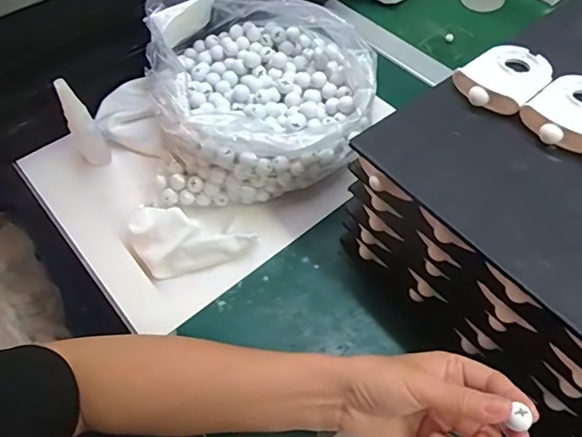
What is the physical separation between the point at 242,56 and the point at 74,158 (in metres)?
0.222

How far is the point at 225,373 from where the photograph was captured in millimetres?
355

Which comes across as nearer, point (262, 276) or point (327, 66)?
point (262, 276)

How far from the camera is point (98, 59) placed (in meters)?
0.539

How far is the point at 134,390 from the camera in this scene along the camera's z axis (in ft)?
1.153

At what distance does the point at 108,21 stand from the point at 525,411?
51.8 centimetres

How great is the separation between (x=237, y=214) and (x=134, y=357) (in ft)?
0.605

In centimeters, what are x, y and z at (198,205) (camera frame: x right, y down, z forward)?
(-9.3, -1.3, 49.8)

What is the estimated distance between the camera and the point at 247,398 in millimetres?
353

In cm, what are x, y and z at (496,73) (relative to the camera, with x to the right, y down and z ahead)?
(16.5, -11.7, 39.6)

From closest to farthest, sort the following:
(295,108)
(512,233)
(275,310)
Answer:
(512,233)
(275,310)
(295,108)

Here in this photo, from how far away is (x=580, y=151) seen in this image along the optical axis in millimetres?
357

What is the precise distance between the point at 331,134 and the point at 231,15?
212 mm

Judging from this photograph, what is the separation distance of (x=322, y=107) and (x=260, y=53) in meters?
0.100

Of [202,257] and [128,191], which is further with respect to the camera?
[128,191]

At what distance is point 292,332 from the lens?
437 millimetres

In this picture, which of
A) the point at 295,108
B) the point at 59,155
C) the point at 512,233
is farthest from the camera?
the point at 59,155

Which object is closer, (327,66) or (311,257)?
(311,257)

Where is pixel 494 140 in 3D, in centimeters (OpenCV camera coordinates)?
(15.4, -5.9, 37.2)

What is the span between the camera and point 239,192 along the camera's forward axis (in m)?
0.485

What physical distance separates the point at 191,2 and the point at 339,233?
284mm

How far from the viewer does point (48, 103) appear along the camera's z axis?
1.728 ft

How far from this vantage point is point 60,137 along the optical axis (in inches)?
22.05
